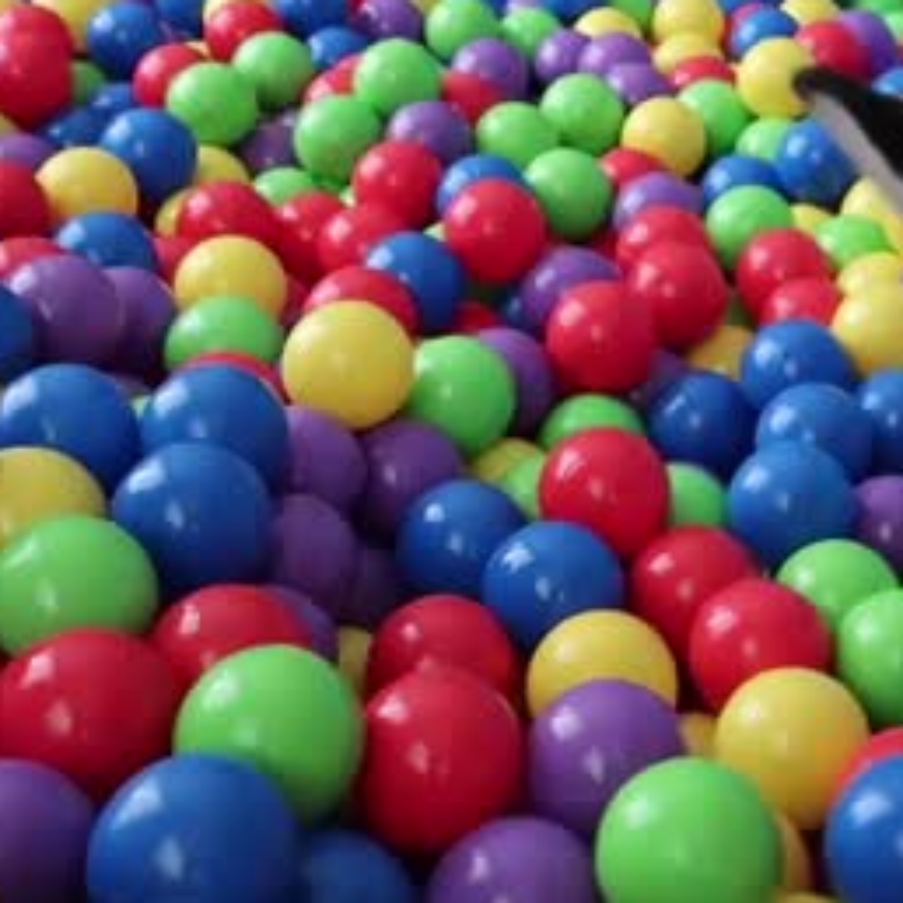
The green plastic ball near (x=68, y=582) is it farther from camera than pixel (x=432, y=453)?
No.
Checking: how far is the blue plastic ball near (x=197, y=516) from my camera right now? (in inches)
The blue plastic ball near (x=197, y=516) sits about 32.7 inches away.
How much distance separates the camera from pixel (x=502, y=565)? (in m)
It's 0.873 metres away.
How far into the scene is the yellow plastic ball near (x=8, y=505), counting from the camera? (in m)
The camera is 0.824 metres from the yellow plastic ball near (x=8, y=505).
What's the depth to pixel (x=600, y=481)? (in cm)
I'd say 90.8 centimetres.
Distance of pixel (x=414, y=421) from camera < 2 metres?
Yes.
